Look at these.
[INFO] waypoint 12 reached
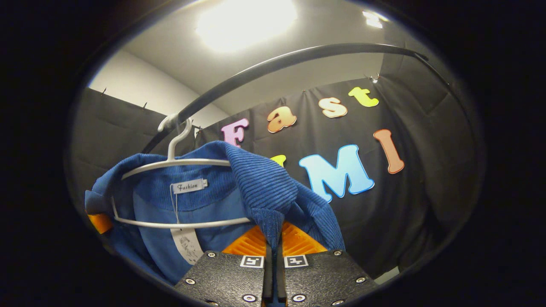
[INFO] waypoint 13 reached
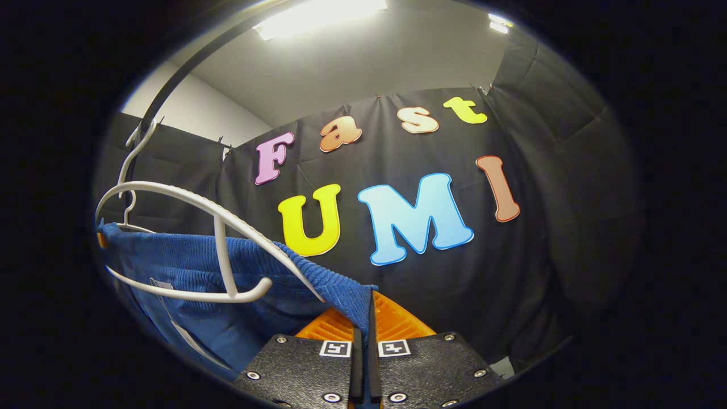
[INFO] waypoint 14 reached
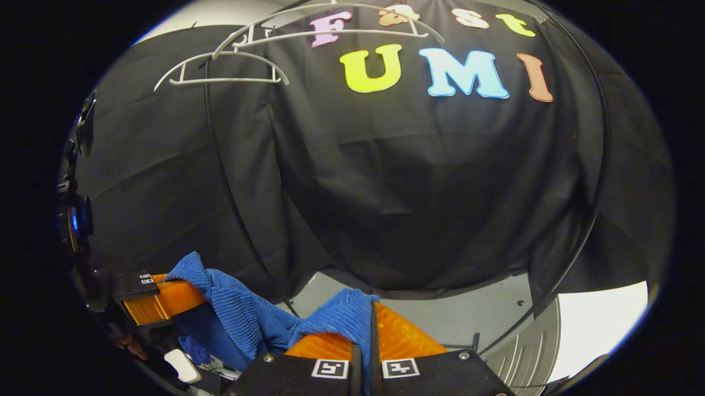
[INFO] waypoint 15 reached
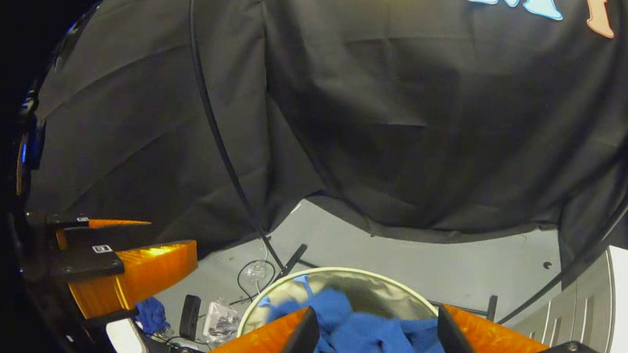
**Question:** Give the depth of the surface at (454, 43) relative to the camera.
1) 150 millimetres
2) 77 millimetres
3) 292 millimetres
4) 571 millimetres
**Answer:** 4

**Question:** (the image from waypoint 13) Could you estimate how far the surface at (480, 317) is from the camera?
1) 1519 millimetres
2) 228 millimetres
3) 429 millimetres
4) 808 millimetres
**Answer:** 3

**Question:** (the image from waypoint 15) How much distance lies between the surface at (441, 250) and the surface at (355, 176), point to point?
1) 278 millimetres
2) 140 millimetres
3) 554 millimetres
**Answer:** 3

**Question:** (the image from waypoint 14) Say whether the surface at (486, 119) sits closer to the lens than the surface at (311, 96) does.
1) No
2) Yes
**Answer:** 2

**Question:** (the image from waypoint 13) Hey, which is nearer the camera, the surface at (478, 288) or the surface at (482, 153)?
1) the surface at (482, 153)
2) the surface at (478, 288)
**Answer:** 2

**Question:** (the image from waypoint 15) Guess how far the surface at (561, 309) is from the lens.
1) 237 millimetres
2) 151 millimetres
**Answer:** 1

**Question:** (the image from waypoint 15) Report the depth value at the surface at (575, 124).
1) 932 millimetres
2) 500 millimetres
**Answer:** 2

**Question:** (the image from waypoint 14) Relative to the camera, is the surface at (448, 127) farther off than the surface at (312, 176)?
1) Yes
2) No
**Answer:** 2

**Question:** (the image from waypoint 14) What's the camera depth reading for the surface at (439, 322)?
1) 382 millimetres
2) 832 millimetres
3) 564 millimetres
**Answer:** 2

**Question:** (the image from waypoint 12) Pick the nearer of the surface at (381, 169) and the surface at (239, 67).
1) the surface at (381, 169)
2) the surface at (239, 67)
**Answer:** 1

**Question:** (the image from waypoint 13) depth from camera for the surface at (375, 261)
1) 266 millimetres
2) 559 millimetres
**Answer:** 2

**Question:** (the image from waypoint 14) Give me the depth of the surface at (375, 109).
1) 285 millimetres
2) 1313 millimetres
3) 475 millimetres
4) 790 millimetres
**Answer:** 4

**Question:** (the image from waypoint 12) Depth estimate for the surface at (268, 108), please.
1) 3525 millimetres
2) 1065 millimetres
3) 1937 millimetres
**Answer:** 2

